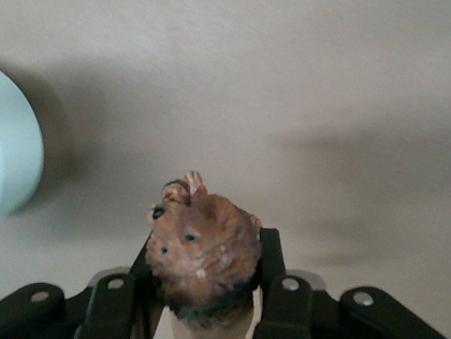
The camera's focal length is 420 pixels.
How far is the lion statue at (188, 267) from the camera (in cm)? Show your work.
True span ≈ 3.0 cm
Opposite edges: (150, 267), (256, 267)
Apparent span = 256 - 150 = 106 px
Depth = focal length × true span / apparent span = 420 × 3.0 / 106 = 11.9 cm
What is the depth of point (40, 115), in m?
0.280
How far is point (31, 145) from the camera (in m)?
0.273
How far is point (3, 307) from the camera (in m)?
0.105
